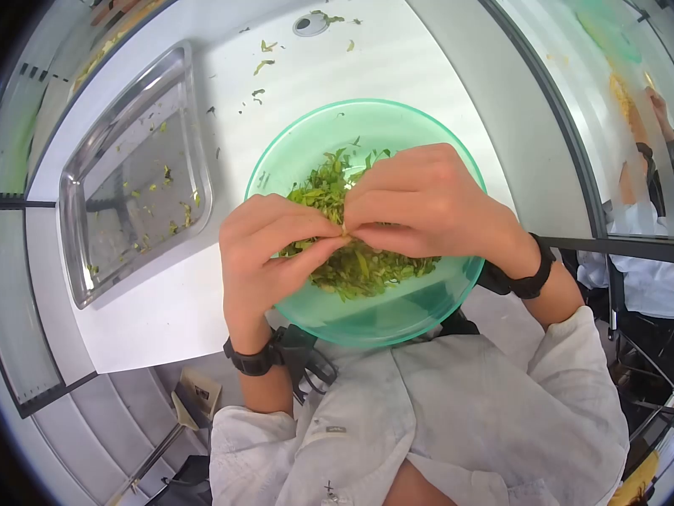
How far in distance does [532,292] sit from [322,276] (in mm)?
229

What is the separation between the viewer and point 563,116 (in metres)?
0.132

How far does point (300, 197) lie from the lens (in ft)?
0.894

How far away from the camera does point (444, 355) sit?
0.309 metres

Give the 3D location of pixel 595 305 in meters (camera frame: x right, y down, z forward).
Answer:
(0.821, 0.180, 0.500)

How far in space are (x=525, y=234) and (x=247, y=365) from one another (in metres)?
0.310

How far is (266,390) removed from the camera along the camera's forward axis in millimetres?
291

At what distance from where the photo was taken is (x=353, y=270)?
29.3 cm

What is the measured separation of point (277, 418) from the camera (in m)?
0.291

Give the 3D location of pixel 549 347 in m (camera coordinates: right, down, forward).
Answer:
(0.245, 0.115, 0.210)

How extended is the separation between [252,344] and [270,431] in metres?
0.132

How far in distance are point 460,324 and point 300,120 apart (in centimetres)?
44.6

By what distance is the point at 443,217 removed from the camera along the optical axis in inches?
5.48

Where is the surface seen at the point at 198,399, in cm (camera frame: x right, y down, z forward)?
(-87.4, 89.2, 123.5)

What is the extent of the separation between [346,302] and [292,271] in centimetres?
11.3

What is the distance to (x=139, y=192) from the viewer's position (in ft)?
1.104

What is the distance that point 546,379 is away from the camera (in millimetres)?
189
